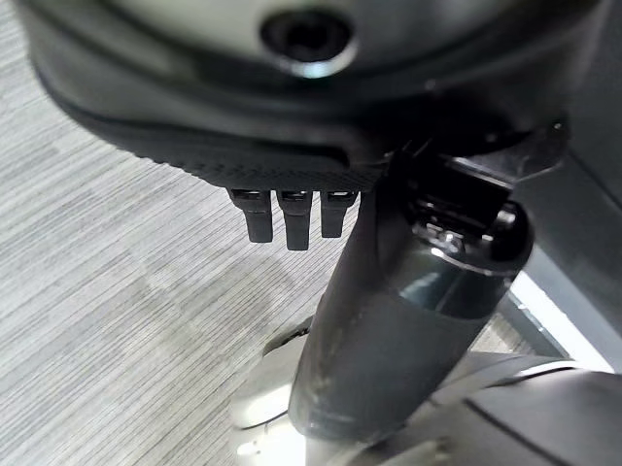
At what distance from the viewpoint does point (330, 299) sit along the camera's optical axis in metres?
0.09

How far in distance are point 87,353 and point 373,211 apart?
0.59 meters

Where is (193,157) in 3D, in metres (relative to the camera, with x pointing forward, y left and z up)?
(0.065, 0.029, 0.019)

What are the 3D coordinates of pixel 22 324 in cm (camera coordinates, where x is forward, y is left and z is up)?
(46.1, 48.0, -12.8)

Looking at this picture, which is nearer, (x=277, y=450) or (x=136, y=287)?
(x=277, y=450)

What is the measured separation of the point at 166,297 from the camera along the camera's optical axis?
510 millimetres

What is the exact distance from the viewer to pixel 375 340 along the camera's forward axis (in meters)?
0.08

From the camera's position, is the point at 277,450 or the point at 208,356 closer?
the point at 277,450

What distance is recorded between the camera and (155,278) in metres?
0.51

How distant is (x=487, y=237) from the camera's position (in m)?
0.06

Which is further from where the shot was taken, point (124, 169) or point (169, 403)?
point (124, 169)

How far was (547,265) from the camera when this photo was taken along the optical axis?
44.4 centimetres

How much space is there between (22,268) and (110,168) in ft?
0.70

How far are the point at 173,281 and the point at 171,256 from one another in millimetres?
44

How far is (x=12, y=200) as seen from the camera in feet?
1.63

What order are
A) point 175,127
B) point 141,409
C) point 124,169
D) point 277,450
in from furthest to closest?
point 124,169, point 141,409, point 277,450, point 175,127

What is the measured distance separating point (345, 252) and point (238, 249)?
1.614 feet

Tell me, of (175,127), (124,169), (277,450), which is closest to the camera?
(175,127)

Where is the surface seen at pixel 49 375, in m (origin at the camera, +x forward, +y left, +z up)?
(0.452, 0.429, -0.204)

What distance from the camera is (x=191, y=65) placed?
0.162 feet

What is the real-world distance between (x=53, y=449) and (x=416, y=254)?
25.29 inches

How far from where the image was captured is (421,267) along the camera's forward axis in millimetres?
63

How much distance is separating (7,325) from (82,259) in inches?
5.63
